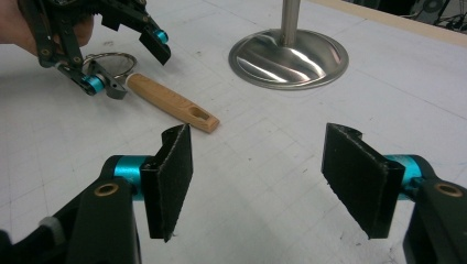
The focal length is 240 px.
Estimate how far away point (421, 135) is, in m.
0.201
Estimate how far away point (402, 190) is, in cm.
7.3
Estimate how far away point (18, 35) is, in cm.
23.0
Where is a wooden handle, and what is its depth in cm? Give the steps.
Pixel: (158, 95)
Edges: (166, 112), (177, 94)
Size in the image = √((177 - 166)² + (112 - 94)²) = 21 px
True size ≈ 2.1 cm
Distance = focal length × true size / size in the image = 240 × 2.1 / 21 = 24.0 cm
